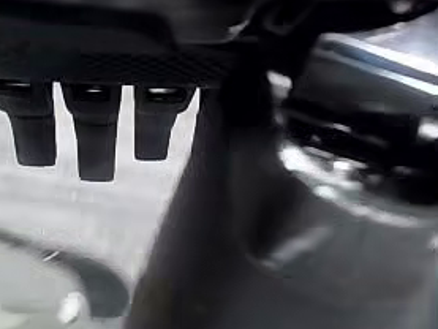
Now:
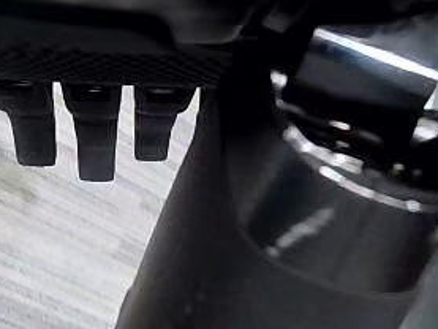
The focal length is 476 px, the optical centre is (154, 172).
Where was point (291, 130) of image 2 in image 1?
moved
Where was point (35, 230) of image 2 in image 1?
hidden
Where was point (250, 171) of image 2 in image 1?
on the gripper
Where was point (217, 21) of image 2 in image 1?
on the gripper
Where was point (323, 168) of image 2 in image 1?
moved
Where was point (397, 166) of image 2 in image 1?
on the gripper
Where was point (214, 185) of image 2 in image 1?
on the gripper
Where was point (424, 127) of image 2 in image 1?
on the gripper
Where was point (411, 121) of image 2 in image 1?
on the gripper
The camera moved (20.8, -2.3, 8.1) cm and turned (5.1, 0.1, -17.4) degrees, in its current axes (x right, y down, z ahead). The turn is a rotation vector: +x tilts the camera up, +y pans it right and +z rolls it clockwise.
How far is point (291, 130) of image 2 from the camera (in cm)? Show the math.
Same point in image 1: it moved, so can't triangulate
Estimated depth ≈ 6.8 cm
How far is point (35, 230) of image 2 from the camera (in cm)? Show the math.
Same point in image 1: hidden, so can't triangulate
Estimated depth ≈ 59.8 cm
